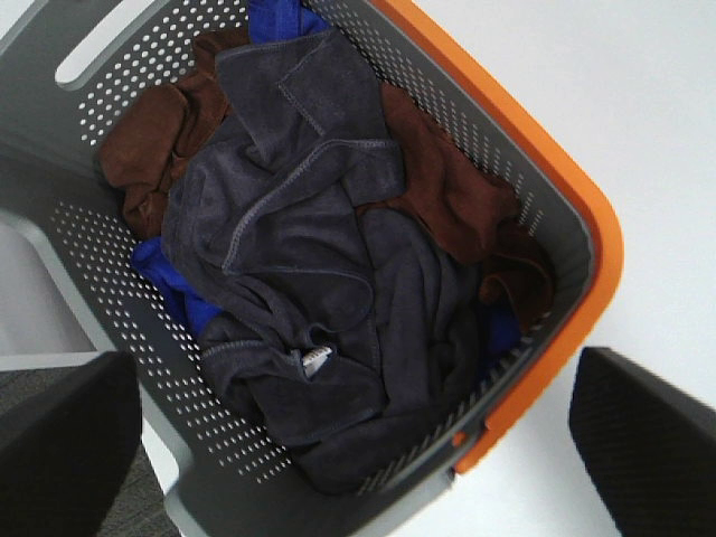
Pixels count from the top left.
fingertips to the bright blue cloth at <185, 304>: 35.0 cm.
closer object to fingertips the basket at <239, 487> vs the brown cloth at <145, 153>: The basket.
